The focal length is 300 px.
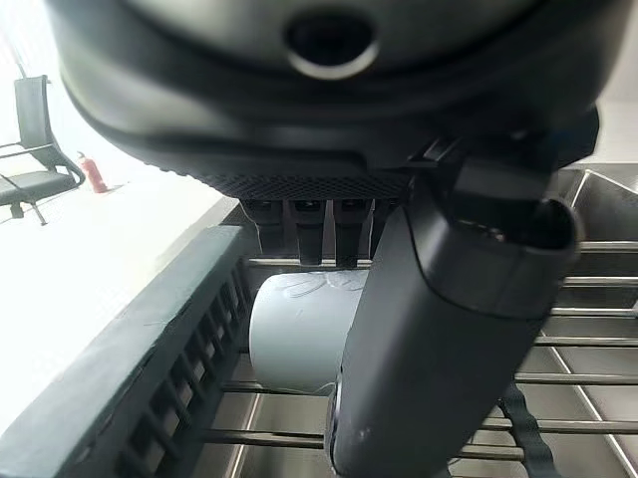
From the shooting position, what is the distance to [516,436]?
15.6 cm

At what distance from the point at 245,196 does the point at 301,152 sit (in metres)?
0.037

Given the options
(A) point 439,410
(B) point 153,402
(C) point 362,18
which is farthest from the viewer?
(B) point 153,402

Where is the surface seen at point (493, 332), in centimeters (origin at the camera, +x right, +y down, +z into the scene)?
(2.9, 1.5, 5.4)

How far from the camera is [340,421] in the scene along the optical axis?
0.265ft

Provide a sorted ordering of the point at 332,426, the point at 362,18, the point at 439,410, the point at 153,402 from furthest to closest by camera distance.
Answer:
the point at 153,402 > the point at 332,426 > the point at 439,410 > the point at 362,18

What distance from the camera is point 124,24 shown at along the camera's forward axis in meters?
0.041

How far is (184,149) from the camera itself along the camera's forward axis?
5.4cm

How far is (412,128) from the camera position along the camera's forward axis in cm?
5.1

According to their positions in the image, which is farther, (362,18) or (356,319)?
(356,319)

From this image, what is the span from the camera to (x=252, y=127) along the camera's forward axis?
5.1 centimetres

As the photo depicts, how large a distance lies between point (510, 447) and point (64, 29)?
0.214 meters

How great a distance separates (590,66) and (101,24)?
0.227 feet

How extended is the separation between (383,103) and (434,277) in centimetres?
3.0

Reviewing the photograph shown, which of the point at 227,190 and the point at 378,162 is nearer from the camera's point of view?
the point at 378,162

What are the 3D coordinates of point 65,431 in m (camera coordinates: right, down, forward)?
(-0.086, 0.058, 0.097)

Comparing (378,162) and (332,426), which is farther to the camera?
(332,426)

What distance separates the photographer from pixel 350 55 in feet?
0.143

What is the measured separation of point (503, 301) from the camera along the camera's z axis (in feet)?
0.170

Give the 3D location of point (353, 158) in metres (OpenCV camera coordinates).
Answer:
(0.004, -0.017, 0.056)

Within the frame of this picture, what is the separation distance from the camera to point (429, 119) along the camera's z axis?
4.9 centimetres

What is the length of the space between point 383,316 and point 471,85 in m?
0.044

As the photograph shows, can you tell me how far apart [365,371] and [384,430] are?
0.57 inches
